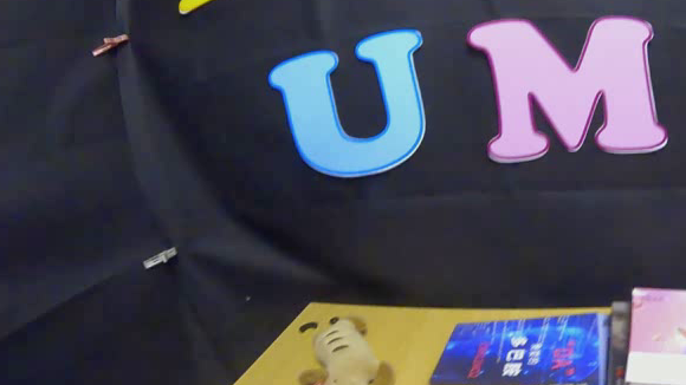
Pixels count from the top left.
Q1. depth check: the blue book at pixel (518, 353) vs the small plush toy at pixel (347, 365), which is farther
A1. the small plush toy

Q2. What depth does the camera see point (332, 36) at in centimetres?
A2. 80.2 cm

Q3. Does point (476, 93) lie farther from the camera than point (315, 319)?
A3. no

Q4. What's the distance to point (625, 269) from the camera position in centimetres?
A4. 63.7 cm

Q5. Of point (549, 164) and point (161, 195), which is a longer way from the camera?
A5. point (161, 195)

Q6. Is point (162, 247) at less than 300 cm from the camera?
A6. yes

